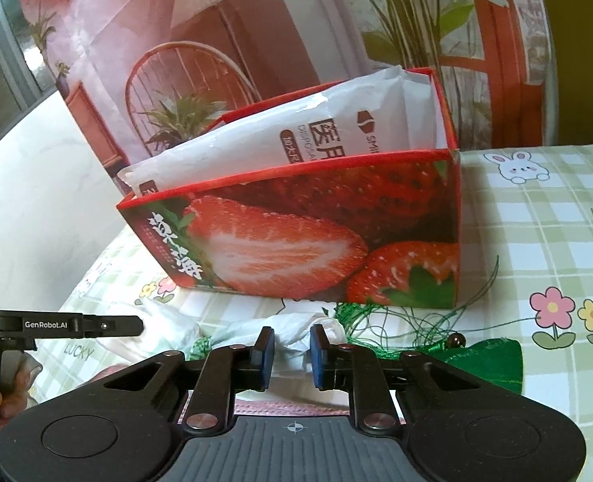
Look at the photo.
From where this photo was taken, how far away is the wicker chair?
about 53.9 centimeters
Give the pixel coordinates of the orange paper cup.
I can't tell, because I don't see any orange paper cup.
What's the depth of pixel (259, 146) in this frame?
about 18.6 centimeters
